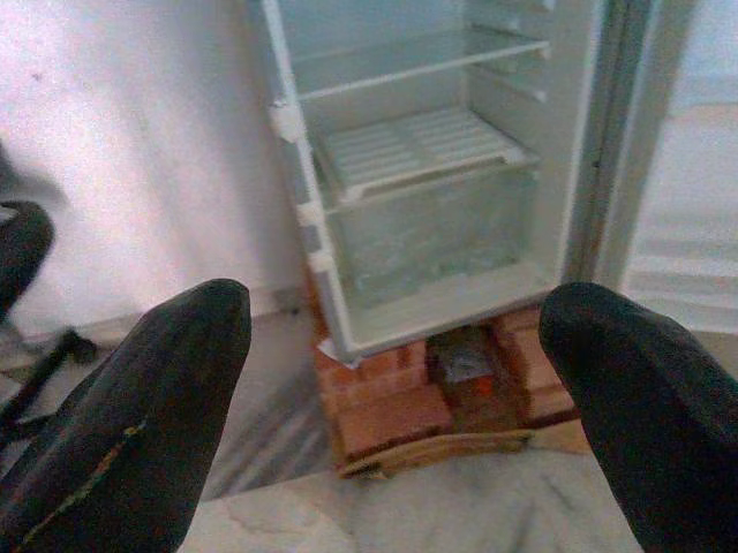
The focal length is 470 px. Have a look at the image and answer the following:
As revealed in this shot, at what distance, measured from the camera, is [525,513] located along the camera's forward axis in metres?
0.792

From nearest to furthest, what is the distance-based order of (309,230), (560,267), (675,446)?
(675,446) → (309,230) → (560,267)

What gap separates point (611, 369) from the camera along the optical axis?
7.9cm

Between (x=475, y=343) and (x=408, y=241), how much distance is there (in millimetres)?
337

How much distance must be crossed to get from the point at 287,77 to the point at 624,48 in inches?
15.77

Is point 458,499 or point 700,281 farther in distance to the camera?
point 458,499

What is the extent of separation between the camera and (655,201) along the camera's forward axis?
2.043ft

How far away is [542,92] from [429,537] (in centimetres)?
73.4

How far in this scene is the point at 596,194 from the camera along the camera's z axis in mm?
679

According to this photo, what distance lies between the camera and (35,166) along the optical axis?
3.039 ft

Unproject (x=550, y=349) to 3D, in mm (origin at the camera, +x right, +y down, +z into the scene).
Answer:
(37, 15, 97)

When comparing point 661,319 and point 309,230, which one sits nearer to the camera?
point 661,319

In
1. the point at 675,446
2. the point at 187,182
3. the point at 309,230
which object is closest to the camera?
the point at 675,446

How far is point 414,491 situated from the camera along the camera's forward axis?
2.773ft

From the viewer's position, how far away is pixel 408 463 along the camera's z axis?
0.867 m

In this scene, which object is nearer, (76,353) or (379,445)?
(379,445)

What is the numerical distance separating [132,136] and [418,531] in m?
0.909

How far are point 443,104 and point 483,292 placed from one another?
379 millimetres

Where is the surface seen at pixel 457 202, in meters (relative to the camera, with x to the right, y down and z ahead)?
(0.145, -0.126, 0.791)

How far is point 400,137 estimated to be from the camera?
0.831 m

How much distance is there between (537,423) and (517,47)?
2.077 feet

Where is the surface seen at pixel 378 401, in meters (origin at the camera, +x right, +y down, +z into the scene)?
(0.016, 0.239, 0.910)

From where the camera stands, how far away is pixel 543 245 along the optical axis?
833mm
